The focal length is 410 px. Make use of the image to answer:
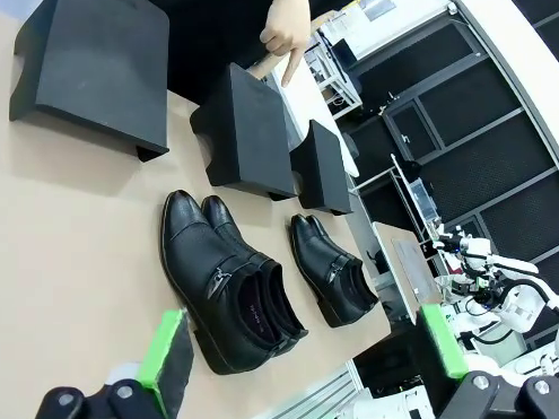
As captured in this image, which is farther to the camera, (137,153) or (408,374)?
(408,374)

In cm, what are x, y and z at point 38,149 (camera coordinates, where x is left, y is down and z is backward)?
(28.9, -7.0, -43.0)

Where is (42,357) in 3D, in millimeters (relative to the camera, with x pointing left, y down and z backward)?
(227, 140, -326)

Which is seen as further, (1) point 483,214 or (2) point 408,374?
(1) point 483,214

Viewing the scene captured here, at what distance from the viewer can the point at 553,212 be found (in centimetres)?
409.7

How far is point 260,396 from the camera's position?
0.567m

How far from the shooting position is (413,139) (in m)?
5.182

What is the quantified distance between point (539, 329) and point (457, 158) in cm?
234.9

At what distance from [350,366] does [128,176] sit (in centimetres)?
91.8

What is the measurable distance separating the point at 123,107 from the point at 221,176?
0.869 ft

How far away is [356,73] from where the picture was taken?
18.591 feet

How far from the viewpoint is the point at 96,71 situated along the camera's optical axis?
1.497 feet

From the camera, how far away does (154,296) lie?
49.7 cm

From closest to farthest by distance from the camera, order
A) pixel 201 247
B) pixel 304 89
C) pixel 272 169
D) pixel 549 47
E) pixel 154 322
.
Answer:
pixel 154 322
pixel 201 247
pixel 272 169
pixel 304 89
pixel 549 47

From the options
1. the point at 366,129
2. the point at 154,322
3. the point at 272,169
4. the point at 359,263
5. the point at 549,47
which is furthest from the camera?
the point at 366,129

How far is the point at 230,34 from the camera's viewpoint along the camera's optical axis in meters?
0.819

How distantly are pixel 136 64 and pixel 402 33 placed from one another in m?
5.706

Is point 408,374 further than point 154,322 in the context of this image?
Yes

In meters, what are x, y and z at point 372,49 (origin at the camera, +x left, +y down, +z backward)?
(-1.335, -2.352, -5.577)

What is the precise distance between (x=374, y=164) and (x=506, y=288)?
14.789 ft

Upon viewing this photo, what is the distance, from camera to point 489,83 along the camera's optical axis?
4632 millimetres

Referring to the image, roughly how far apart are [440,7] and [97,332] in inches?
241.12

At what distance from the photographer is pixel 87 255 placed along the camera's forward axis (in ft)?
1.424
